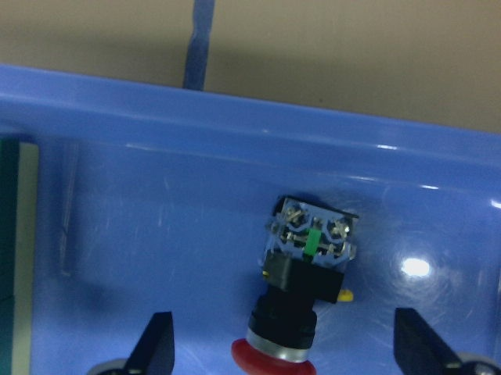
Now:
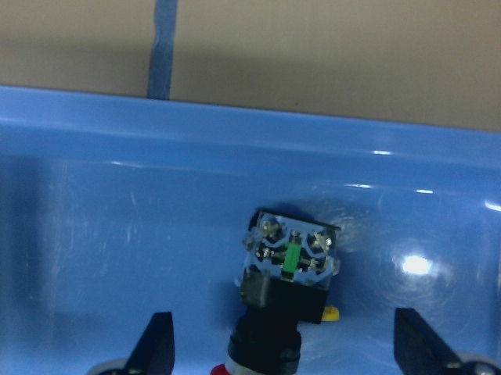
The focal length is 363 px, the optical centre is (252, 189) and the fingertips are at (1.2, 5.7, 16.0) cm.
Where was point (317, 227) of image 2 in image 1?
[337, 215]
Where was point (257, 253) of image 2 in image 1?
[281, 236]
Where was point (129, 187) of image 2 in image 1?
[162, 171]
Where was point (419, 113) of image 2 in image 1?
[433, 114]
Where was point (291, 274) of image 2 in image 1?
[311, 257]
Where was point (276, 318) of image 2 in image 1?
[295, 296]
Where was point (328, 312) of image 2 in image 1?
[343, 294]
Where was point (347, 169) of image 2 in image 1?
[364, 163]
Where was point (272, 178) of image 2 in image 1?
[295, 169]
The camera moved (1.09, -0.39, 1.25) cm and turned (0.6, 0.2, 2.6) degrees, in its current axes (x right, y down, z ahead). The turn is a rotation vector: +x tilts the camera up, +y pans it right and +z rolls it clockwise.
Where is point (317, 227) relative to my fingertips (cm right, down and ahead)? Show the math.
In image 1: (337, 215)
Lens distortion: small
Without the rotation = (337, 215) rotated by (-0.6, -0.2, -2.6) degrees = (337, 215)
Disparity in x = 337 - 317 = 20 px
Pixels from centre = 337 - 252 = 85 px
Depth = (focal length * move right - pixels from centre * move ahead) / disparity = (363 * 1.09 - 85 * 1.25) / 20 = (395.67 - 106.25) / 20 = 289.42 / 20 = 14.5 cm
Right of the camera = (x - centre x) * depth / focal length = (317 - 252) * 14.5 / 363 = 2.6 cm
Down from the camera = (y - centre y) * depth / focal length = (227 - 189) * 14.5 / 363 = 1.5 cm
Offset = (right, down, depth) - fingertips = (2.6, 1.5, 14.5) - (1.2, 5.7, 16.0) = (1.4, -4.2, -1.5) cm
Between the fingers? no
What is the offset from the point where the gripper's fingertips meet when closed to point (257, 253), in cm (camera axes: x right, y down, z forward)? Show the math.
In image 1: (281, 236)
Lens distortion: small
Without the rotation = (281, 236) rotated by (-0.6, -0.2, -2.6) degrees = (282, 239)
Disparity in x = 282 - 257 = 25 px
Pixels from centre = 282 - 252 = 30 px
Depth = (focal length * move right - pixels from centre * move ahead) / disparity = (363 * 1.09 - 30 * 1.25) / 25 = (395.67 - 37.5) / 25 = 358.17 / 25 = 14.3 cm
Right of the camera = (x - centre x) * depth / focal length = (257 - 252) * 14.3 / 363 = 0.2 cm
Down from the camera = (y - centre y) * depth / focal length = (253 - 189) * 14.3 / 363 = 2.5 cm
Offset = (right, down, depth) - fingertips = (0.2, 2.5, 14.3) - (1.2, 5.7, 16.0) = (-1.0, -3.2, -1.7) cm
Between the fingers? no
